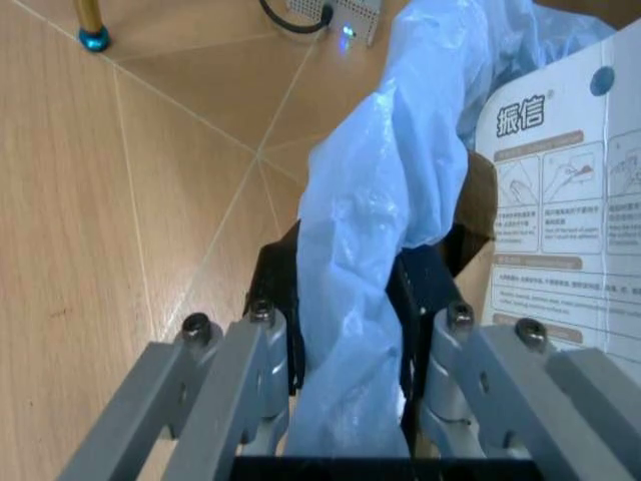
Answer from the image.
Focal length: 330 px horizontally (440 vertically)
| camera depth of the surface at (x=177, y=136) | 14.9 in |
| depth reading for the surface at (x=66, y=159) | 13.6 in |
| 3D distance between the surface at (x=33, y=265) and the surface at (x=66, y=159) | 3.6 in |
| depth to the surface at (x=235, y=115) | 15.8 in |
